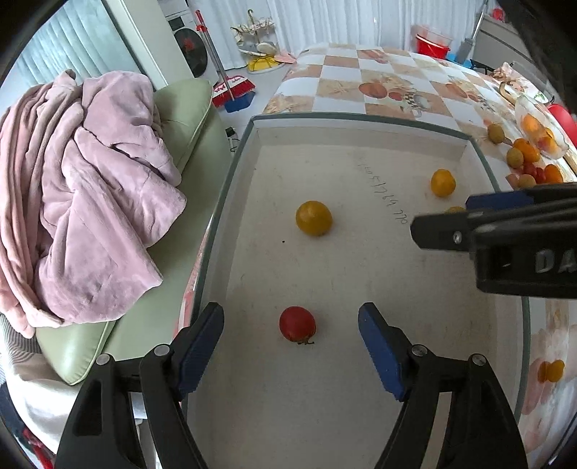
Verify: width of the orange fruit at (x=313, y=215) > 2.3 in? Reply YES or NO. -> NO
From this vantage point, how far off is the green cushioned seat at (x=195, y=137)? Reply in plain English. -> 22.0 in from the camera.
